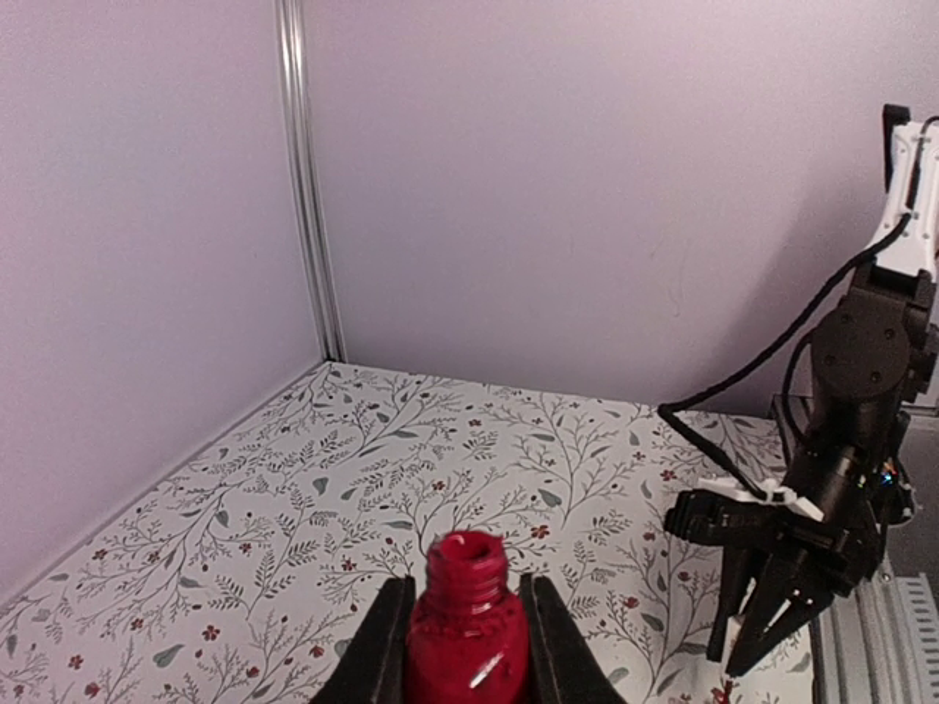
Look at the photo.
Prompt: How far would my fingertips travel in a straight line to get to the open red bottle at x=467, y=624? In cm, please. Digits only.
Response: 3.0

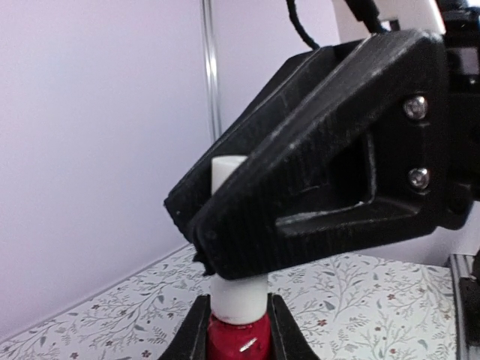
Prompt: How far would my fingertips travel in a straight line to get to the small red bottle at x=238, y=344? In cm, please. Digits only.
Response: 3.3

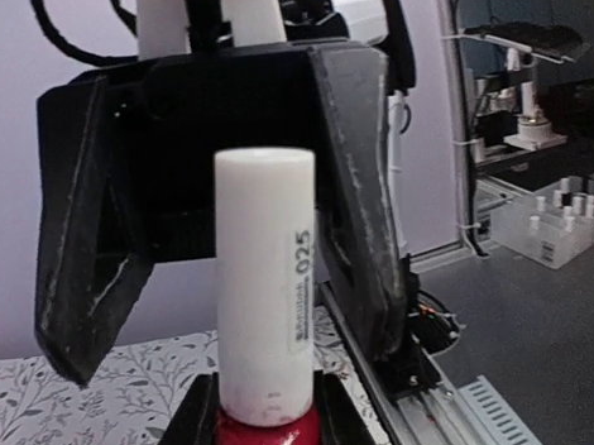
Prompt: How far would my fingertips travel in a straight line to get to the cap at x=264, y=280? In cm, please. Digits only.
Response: 5.1

